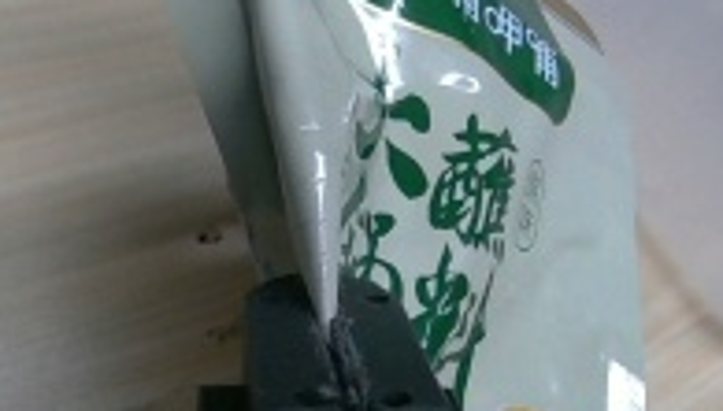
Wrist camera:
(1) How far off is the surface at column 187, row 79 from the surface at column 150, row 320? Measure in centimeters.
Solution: 7.1
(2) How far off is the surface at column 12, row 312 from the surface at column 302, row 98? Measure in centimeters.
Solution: 10.1
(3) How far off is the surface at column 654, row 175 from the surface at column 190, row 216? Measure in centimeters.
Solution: 12.9
